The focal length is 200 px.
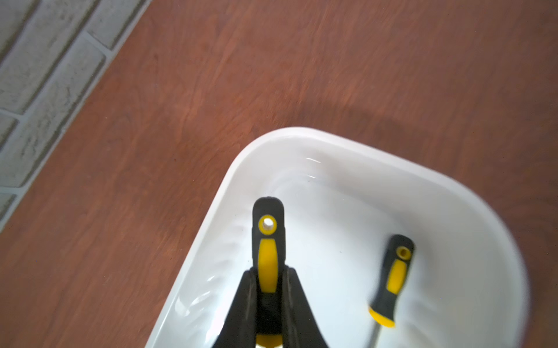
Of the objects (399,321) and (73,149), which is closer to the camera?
(399,321)

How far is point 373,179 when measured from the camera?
5.59 inches

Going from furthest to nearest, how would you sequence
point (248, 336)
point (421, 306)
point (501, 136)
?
point (501, 136) > point (421, 306) > point (248, 336)

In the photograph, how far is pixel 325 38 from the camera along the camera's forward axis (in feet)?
0.709

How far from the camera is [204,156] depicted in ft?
0.711

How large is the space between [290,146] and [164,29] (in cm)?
26.4

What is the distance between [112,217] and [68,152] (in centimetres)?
11.9

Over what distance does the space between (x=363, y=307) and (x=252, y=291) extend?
0.121 m

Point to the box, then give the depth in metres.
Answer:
(301, 133), 0.132 metres

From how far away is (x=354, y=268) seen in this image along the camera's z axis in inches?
6.25

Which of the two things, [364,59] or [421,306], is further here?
[364,59]

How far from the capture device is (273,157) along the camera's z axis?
0.161 metres

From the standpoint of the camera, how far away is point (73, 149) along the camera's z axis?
0.261m

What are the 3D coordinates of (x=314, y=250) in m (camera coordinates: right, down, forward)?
(0.036, 0.063, 0.169)

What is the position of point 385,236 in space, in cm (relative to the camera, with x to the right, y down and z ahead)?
(9.2, 4.8, 15.9)

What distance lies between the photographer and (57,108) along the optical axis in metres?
0.314

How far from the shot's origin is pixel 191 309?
15.6 centimetres

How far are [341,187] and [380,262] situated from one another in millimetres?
62
